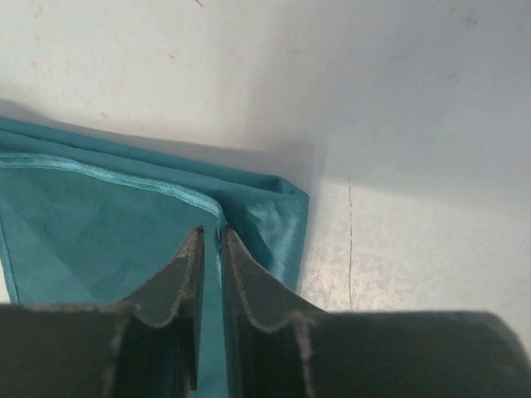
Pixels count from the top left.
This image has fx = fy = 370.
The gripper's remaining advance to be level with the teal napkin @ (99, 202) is 0.05m.
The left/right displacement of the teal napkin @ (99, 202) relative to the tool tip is 0.07m left.
